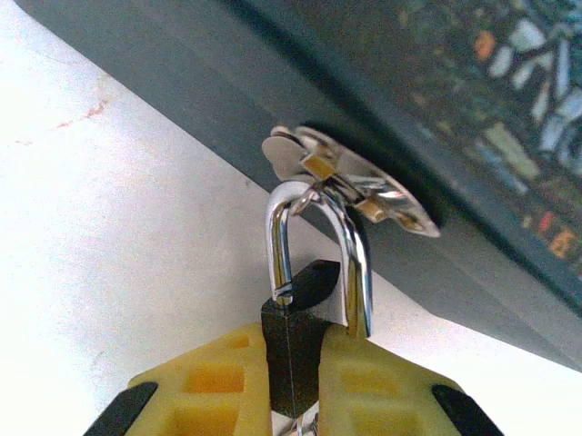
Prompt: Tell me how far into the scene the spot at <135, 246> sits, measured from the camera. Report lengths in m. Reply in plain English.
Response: The spot at <135, 246> lies at roughly 0.095 m from the camera.

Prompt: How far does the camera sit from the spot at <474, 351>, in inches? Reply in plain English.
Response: From the lens, the spot at <474, 351> is about 5.2 in away.

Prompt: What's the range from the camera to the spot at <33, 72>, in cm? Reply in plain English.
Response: The spot at <33, 72> has a depth from the camera of 8.7 cm.

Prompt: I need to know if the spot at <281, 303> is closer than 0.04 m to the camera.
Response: No

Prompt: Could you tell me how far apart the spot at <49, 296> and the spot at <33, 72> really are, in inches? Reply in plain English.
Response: The actual distance between the spot at <49, 296> and the spot at <33, 72> is close to 2.2 in.

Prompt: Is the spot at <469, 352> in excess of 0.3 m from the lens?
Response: No

